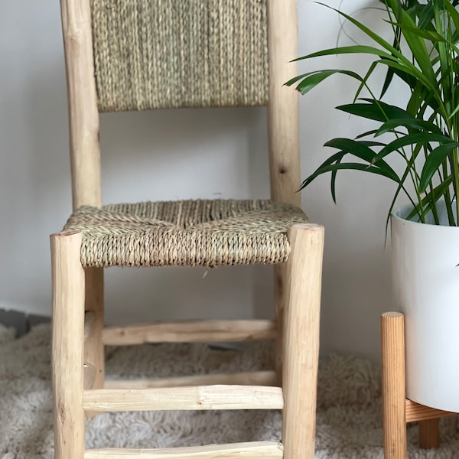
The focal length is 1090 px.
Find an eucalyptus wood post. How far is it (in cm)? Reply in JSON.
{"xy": [303, 341], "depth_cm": 169.6}
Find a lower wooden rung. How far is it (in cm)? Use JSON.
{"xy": [183, 398], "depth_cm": 170.8}
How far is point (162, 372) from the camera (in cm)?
222.1
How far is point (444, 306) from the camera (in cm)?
161.5
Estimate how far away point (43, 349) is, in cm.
232.6
